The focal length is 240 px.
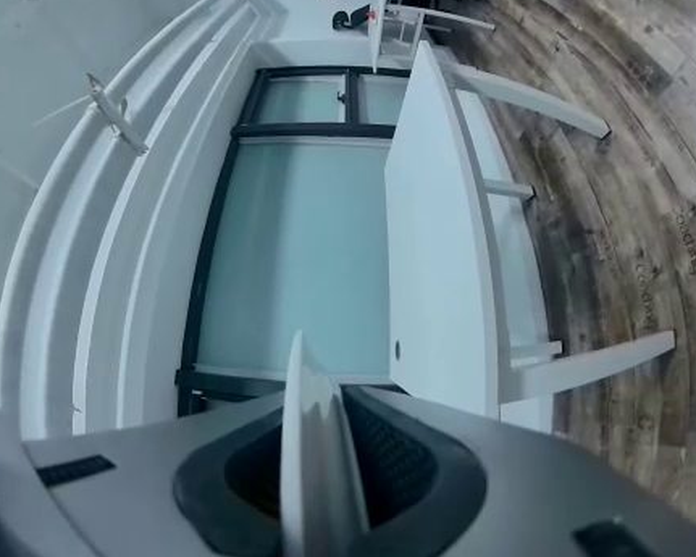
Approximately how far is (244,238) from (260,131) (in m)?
0.748

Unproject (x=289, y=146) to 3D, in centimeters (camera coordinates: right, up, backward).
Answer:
(-37.2, 86.4, -143.8)

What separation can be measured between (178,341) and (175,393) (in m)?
0.240

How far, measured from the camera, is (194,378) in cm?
92.8

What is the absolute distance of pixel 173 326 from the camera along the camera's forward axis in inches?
36.20

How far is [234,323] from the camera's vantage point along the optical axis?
109.6 cm

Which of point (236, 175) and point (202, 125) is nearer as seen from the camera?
point (202, 125)

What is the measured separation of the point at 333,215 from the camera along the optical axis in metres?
1.301

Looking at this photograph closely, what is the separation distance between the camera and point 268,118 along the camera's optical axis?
4.957 ft

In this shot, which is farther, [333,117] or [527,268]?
[333,117]

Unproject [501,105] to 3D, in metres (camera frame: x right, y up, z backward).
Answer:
(0.858, 0.935, -1.053)

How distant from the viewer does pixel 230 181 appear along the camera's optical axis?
1.332m

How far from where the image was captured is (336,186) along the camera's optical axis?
1.359m

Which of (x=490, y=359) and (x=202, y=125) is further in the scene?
(x=202, y=125)

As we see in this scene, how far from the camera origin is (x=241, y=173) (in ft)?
4.442

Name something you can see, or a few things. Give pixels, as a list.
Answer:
- plate (301, 488)

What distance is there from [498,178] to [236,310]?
1.476m

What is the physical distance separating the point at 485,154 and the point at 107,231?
6.187ft
